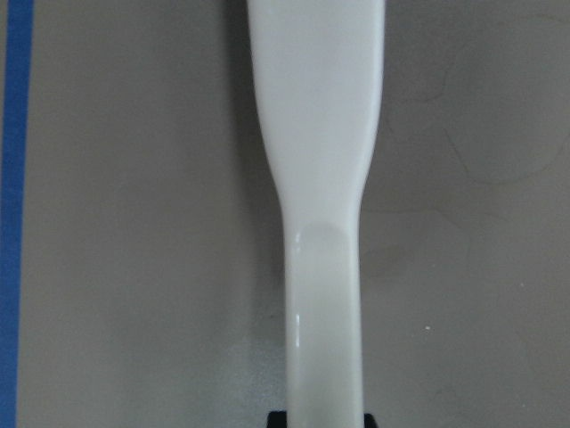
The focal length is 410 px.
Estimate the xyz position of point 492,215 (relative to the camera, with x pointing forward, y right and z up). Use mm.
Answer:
(186, 93, -1)

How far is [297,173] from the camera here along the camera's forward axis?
0.438 feet

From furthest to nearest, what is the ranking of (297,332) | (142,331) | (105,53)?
1. (142,331)
2. (105,53)
3. (297,332)

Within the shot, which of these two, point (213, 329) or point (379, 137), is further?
point (213, 329)

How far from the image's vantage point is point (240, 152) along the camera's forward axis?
178mm

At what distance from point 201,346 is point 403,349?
0.323 ft

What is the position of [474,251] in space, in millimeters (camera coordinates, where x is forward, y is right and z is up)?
(190, 87, -18)

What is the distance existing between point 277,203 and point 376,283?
0.060 metres

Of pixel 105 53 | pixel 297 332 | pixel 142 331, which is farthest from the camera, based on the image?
pixel 142 331

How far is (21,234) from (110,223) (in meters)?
0.041

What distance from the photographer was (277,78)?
0.134 m

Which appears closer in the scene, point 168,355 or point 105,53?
point 105,53

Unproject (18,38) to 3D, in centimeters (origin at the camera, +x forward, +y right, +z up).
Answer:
(16.5, -10.8, 7.0)

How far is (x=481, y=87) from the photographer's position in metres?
0.172

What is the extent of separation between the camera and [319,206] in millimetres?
133

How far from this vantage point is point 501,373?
20.7 centimetres

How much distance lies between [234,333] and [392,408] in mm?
90

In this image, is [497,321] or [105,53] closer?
[105,53]

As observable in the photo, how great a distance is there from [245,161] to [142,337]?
99 millimetres

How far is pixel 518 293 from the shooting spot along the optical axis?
19.6 cm

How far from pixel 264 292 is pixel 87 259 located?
0.082m

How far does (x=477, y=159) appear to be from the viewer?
180mm

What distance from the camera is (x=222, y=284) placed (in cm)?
19.2
